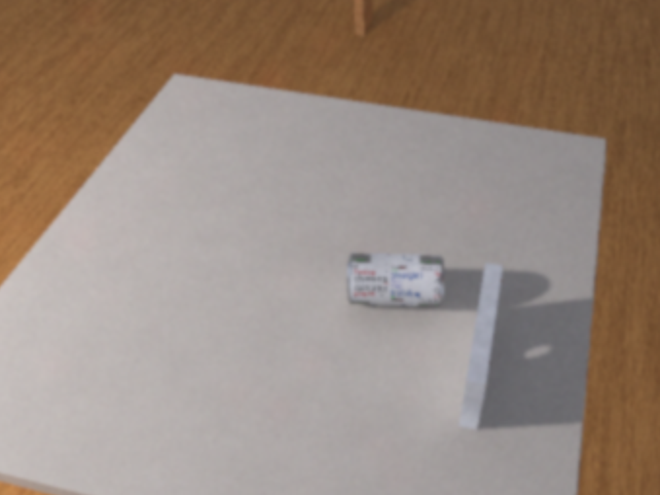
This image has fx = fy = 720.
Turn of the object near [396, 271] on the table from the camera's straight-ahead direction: 82°
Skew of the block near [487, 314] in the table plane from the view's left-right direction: 75°
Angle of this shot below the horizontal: 44°
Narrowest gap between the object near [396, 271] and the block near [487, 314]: 0.046 m
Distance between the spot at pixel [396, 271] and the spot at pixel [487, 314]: 0.141 m
